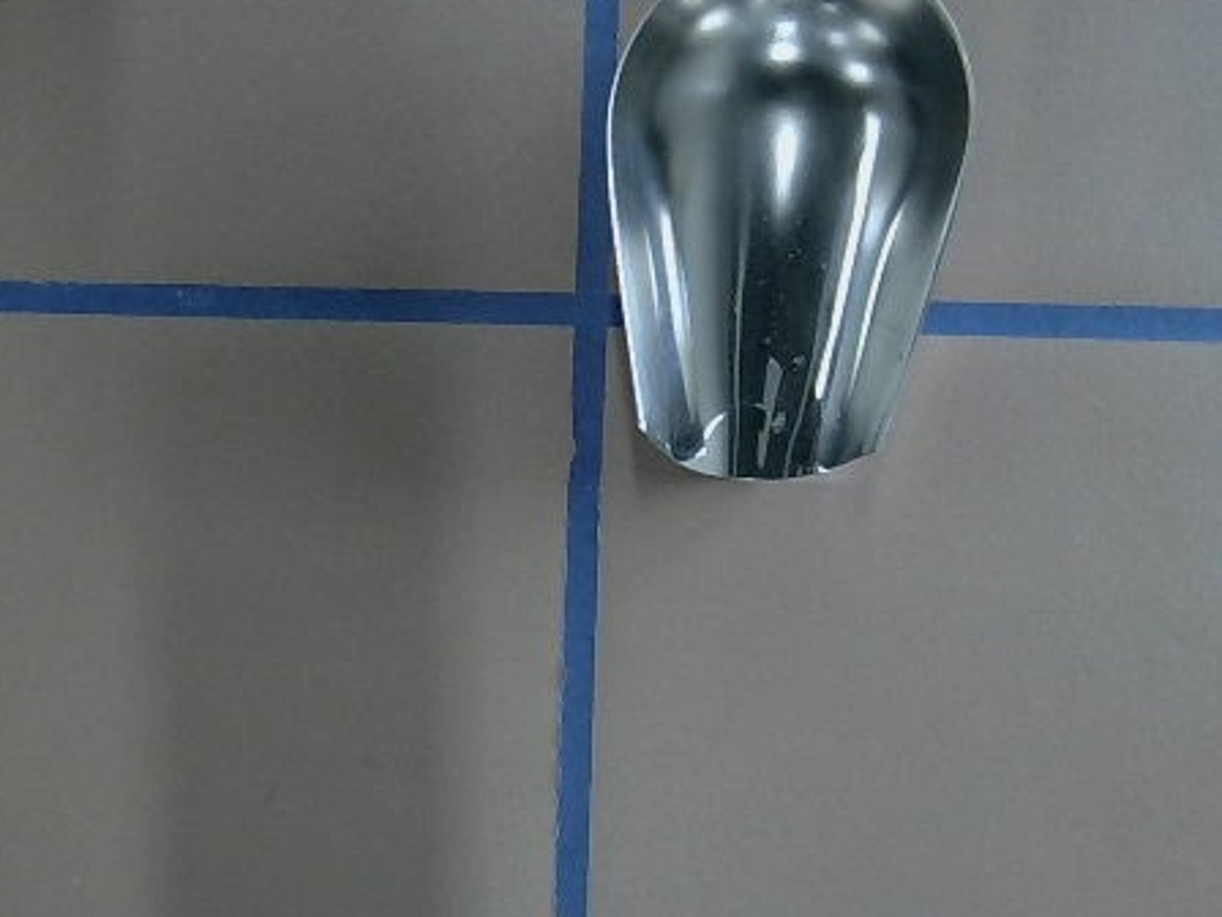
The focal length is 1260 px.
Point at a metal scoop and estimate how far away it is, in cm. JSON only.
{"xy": [789, 96], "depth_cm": 33.5}
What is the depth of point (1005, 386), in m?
0.371
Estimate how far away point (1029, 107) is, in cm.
37.2
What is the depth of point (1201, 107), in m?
0.368
